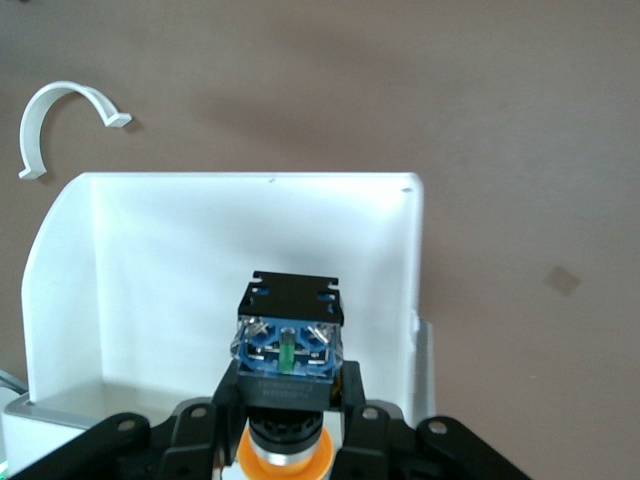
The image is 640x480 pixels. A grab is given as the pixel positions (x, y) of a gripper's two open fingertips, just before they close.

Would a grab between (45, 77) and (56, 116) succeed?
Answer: Yes

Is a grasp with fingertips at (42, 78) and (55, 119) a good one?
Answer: Yes

